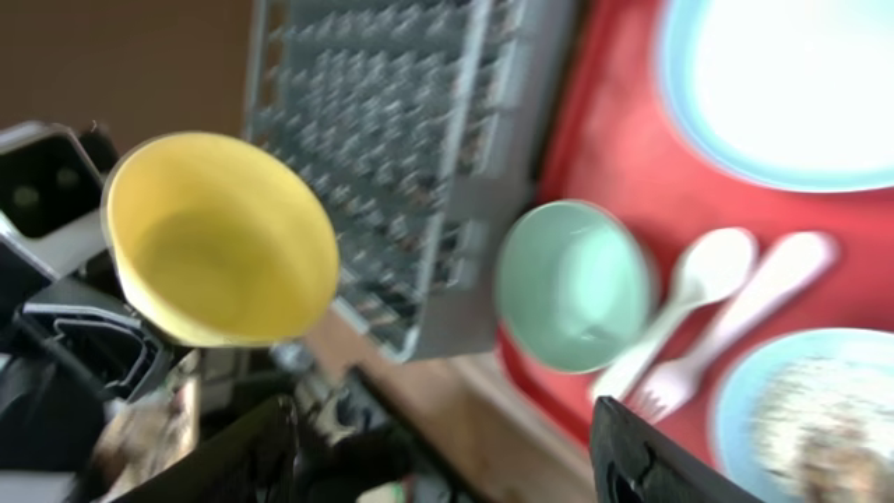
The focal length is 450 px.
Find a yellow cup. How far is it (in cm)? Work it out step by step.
Location: (221, 236)
Endpoints: (220, 136), (220, 345)
Size in the image = 345 - 136 = 209 px
Actual size ≈ 7.6 cm
Depth = focal length × actual size / size in the image = 450 × 7.6 / 209 = 16.4 cm
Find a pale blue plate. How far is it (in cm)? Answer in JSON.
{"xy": [863, 347], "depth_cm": 20.9}
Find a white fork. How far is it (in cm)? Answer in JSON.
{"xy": [802, 253], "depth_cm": 24.3}
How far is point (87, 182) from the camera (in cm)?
22.5
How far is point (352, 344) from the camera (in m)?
0.64
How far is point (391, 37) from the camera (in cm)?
51.6
